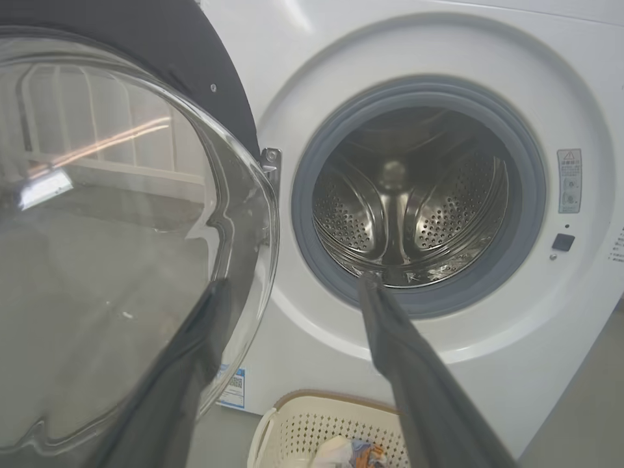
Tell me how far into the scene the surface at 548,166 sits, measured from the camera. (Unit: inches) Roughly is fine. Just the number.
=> 15
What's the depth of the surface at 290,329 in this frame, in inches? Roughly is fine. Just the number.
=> 20
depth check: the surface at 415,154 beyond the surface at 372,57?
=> yes
